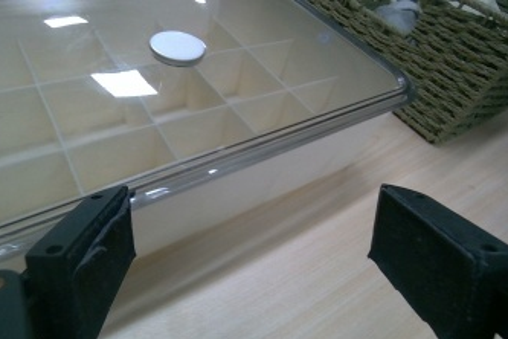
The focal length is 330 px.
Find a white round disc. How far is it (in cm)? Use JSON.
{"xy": [176, 46], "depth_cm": 21.0}
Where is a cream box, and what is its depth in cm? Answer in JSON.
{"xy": [264, 184], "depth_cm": 21.5}
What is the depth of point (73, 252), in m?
0.065
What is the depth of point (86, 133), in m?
0.262
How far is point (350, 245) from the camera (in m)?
0.239
